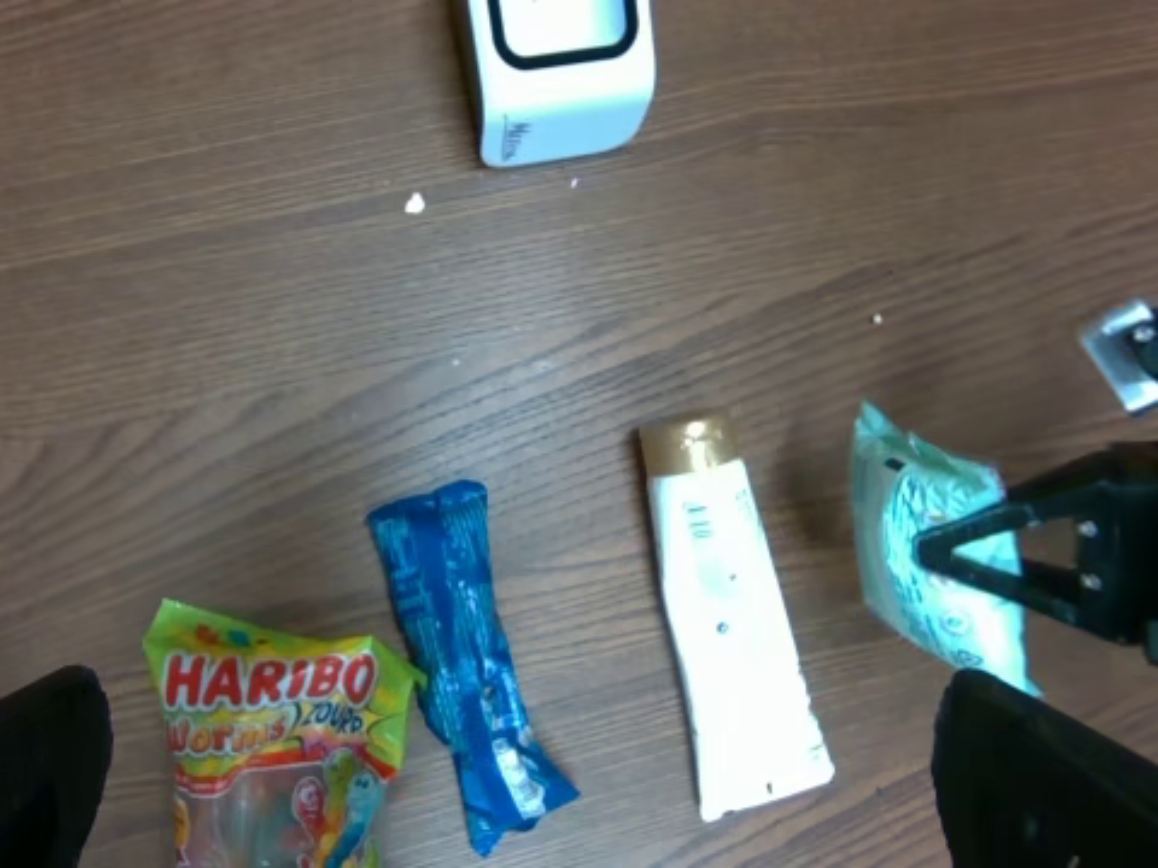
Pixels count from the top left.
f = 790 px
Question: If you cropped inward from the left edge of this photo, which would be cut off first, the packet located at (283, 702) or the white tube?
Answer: The packet

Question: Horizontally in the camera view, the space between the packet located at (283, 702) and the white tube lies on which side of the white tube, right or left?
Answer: Left

